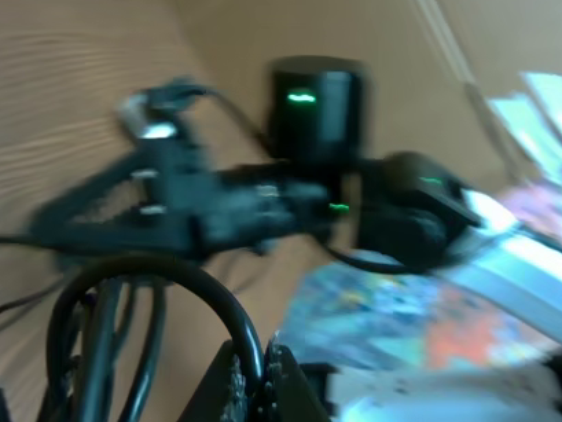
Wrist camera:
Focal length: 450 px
**Question:** What distance is pixel column 254, row 407 from the camera at?
(A) 4 centimetres (B) 8 centimetres
**Answer:** (B)

**Question:** Report the point-to-point distance between pixel column 298, row 24 and pixel column 532, row 282.
(A) 68 centimetres (B) 260 centimetres (C) 35 centimetres (D) 133 centimetres
**Answer:** (A)

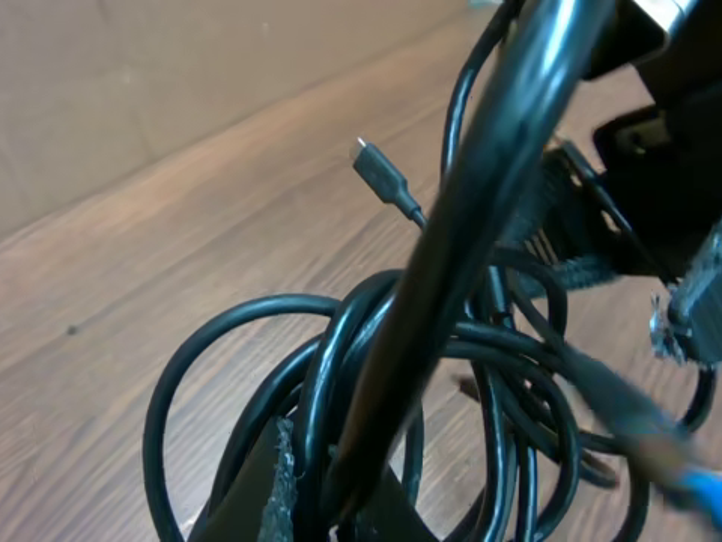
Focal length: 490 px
**Question:** What distance is pixel column 621, row 88 from the camera at?
(A) 77 centimetres (B) 150 centimetres
**Answer:** (A)

**Question:** Report the point-to-point distance between pixel column 621, row 88 and pixel column 688, row 357.
(A) 125 centimetres (B) 50 centimetres (C) 79 centimetres (D) 32 centimetres
**Answer:** (C)

